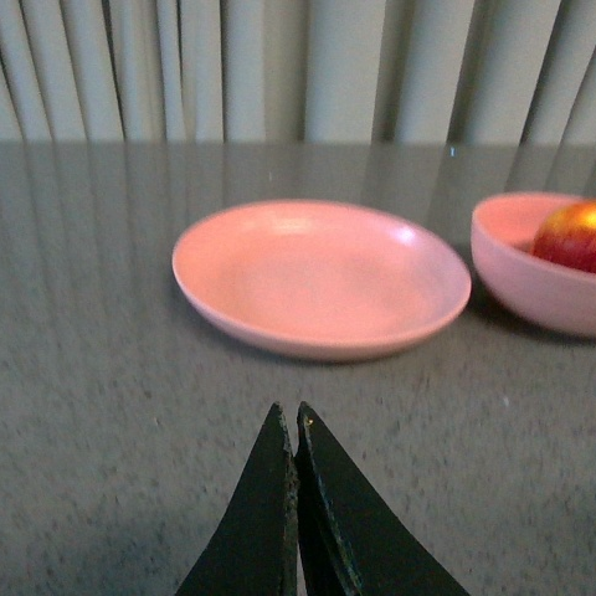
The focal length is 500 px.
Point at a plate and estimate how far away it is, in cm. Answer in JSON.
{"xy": [320, 276], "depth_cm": 35.9}
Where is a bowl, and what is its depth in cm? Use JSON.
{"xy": [554, 291], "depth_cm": 26.6}
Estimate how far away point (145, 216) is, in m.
0.463
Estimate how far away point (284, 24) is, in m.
0.640
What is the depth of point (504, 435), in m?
0.235
